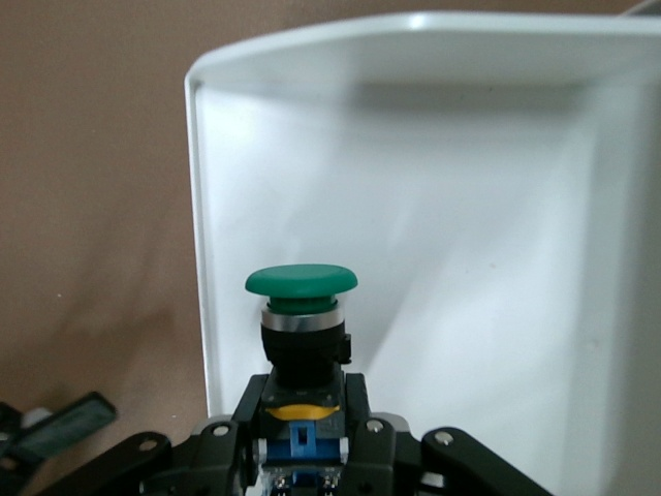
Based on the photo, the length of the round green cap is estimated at 3.2 cm.
